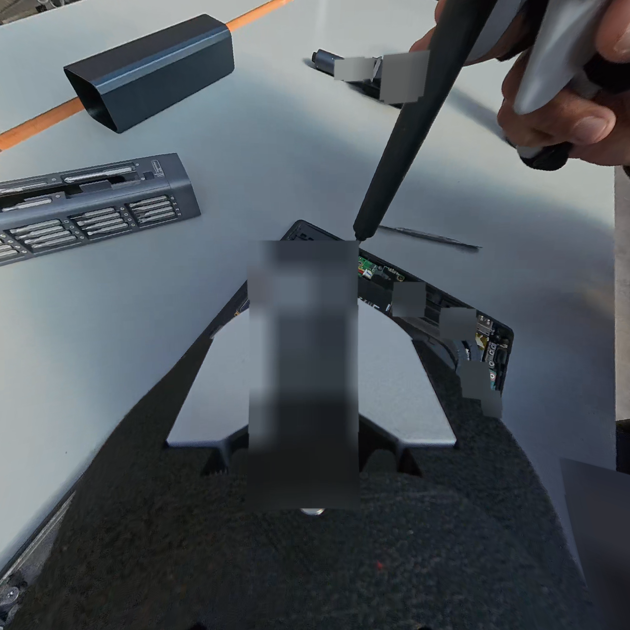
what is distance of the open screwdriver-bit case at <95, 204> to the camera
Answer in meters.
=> 0.189
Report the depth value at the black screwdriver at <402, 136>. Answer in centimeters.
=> 12.8
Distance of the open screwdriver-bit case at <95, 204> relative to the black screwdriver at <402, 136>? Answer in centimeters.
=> 20.9
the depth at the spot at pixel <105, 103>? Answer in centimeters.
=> 24.3
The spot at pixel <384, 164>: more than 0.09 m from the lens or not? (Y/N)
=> Y
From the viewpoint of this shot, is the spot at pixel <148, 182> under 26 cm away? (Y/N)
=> Y
